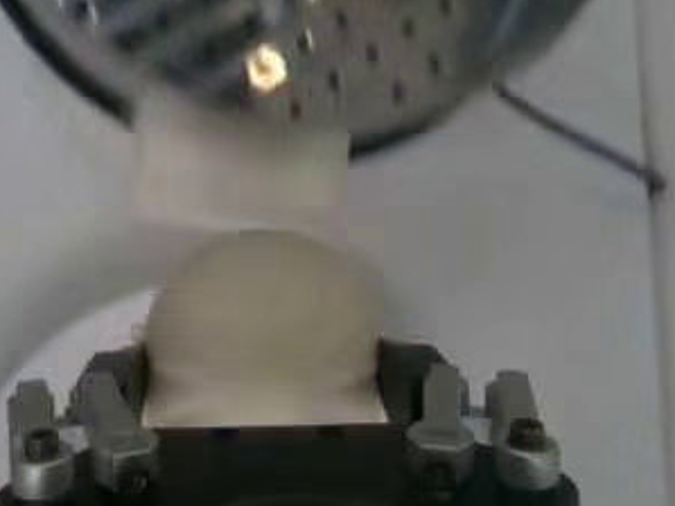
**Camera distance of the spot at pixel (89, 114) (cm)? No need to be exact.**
47cm

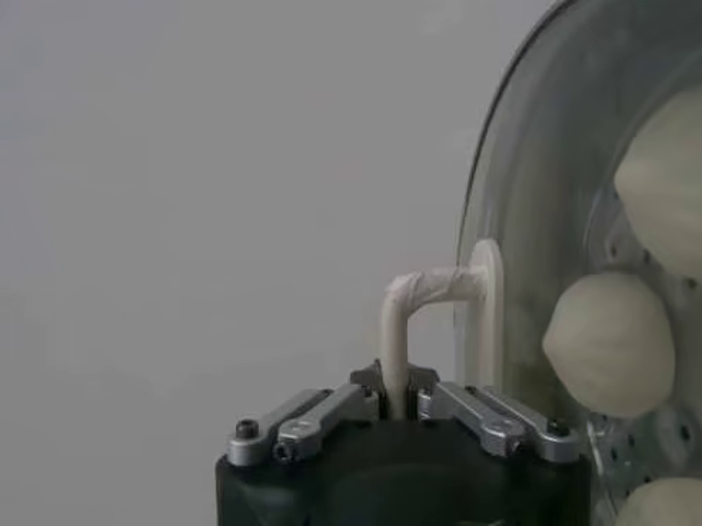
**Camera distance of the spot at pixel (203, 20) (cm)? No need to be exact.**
45cm

